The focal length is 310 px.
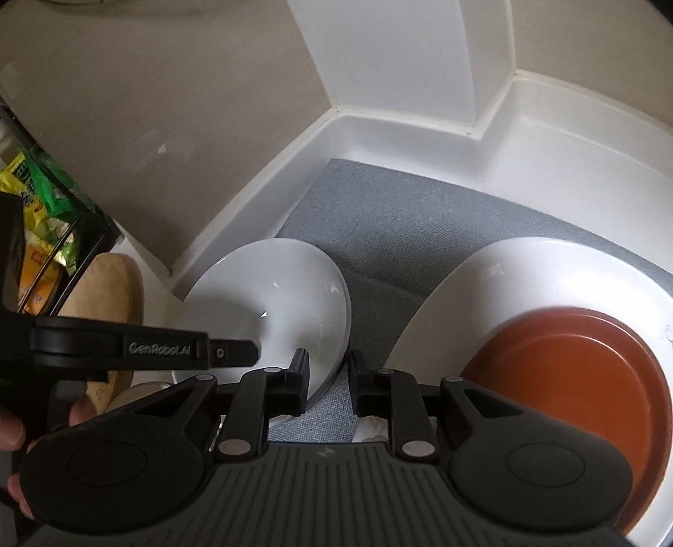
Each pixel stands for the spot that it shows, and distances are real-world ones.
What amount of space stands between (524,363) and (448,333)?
0.049 m

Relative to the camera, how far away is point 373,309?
213 mm

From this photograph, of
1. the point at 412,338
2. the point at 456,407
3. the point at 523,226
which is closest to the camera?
the point at 456,407

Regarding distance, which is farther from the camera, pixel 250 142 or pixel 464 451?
pixel 250 142

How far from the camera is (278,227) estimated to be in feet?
0.945

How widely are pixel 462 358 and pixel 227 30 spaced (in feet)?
0.907

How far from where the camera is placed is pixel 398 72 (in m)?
0.208

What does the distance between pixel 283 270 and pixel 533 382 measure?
16.0 centimetres

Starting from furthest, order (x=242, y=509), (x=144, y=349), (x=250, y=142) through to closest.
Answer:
(x=250, y=142), (x=144, y=349), (x=242, y=509)

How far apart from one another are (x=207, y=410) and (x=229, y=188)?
0.212 metres

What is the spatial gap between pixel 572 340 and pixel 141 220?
29.7 cm

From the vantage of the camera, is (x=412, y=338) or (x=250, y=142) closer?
(x=412, y=338)

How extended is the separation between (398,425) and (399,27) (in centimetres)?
24.7

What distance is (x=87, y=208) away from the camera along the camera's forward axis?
370mm

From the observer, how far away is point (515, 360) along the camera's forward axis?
0.487ft

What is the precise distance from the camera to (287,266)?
184 mm

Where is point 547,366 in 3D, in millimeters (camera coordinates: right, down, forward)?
(124, 47, 139)

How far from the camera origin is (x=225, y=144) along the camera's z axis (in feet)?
0.732

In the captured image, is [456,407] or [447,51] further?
[447,51]

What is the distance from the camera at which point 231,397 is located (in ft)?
0.271

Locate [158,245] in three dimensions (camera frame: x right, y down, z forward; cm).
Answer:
(-13.4, -2.9, 22.1)

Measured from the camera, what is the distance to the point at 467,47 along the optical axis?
0.511 ft

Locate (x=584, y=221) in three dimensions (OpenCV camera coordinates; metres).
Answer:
(0.211, -0.050, 0.189)
